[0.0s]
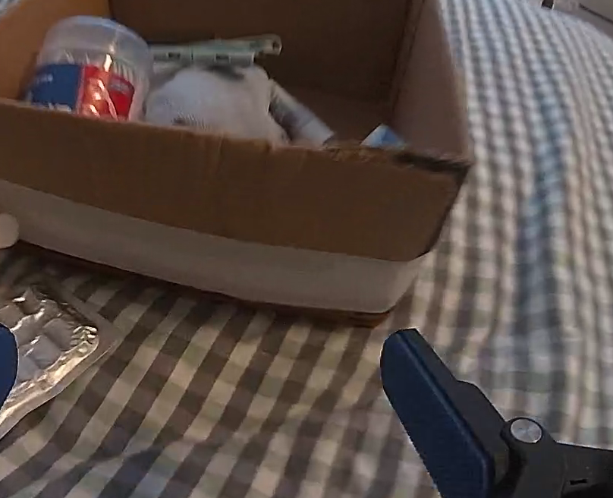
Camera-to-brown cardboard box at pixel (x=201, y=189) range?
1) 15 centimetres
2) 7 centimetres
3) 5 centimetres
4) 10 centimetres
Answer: 1
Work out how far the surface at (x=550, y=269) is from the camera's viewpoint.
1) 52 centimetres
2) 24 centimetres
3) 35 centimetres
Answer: 2
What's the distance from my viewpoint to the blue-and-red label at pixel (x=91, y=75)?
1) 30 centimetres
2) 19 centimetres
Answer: 2
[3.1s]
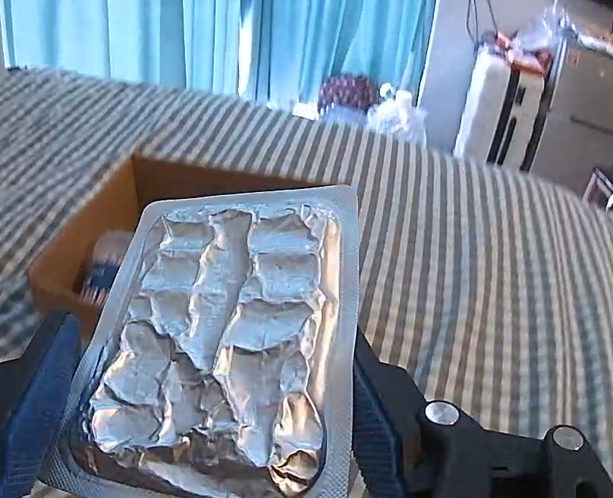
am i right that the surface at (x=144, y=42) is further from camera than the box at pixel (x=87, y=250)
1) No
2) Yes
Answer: 2
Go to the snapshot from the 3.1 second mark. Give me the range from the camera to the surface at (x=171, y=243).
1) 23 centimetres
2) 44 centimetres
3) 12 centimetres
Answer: 3
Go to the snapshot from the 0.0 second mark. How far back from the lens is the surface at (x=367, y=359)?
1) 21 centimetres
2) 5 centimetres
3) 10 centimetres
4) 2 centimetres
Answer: 1
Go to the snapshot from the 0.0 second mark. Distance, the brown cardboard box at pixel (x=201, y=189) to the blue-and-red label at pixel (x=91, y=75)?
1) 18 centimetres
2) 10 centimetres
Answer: 2
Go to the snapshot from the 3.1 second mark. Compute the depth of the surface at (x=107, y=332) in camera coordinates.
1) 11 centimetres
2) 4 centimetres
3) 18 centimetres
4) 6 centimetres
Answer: 1
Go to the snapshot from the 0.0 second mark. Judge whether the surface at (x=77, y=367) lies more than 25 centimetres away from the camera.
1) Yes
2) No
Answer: 2
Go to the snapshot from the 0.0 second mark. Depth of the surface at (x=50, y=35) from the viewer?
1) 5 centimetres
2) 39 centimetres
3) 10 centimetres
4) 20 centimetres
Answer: 4
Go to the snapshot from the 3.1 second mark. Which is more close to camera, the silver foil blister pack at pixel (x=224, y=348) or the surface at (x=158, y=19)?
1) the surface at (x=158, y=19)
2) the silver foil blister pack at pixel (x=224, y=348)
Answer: 2
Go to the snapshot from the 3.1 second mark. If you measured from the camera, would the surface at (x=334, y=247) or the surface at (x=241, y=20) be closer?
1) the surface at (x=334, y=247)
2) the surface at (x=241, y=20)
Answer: 1
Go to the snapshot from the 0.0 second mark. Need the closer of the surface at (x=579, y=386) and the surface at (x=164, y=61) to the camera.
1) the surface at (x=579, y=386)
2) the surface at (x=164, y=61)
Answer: 1
